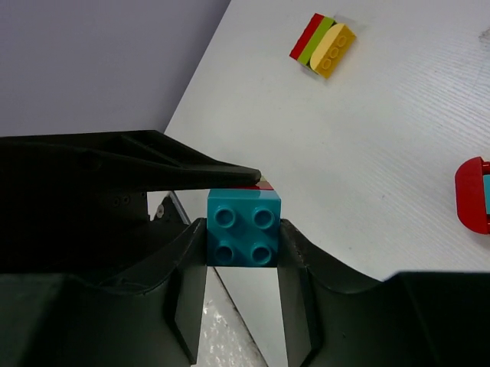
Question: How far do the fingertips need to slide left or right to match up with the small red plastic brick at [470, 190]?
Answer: Roughly 186 millimeters right for the small red plastic brick at [470, 190].

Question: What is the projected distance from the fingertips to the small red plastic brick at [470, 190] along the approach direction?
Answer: About 74 millimeters, forward only.

